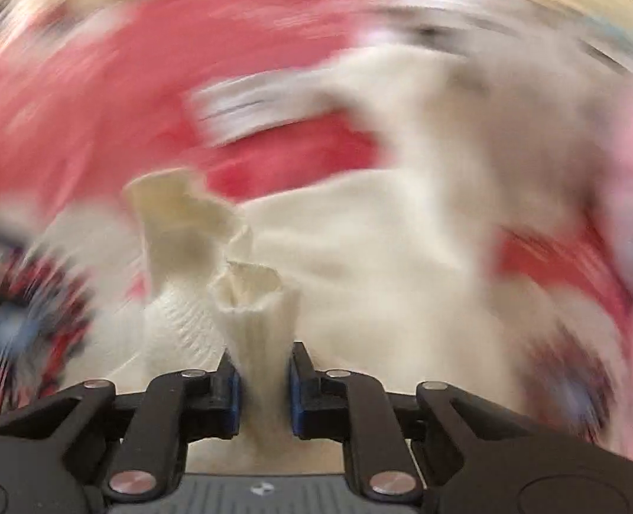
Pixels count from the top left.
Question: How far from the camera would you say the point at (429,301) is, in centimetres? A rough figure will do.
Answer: about 26 cm

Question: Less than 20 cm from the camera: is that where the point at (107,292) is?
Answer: nope

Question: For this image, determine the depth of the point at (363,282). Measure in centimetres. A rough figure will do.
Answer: about 28 cm

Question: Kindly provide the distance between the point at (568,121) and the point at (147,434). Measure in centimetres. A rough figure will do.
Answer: about 47 cm

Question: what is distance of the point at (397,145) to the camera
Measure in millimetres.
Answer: about 383 mm

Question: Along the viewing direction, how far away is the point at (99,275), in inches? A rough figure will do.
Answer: about 11 in

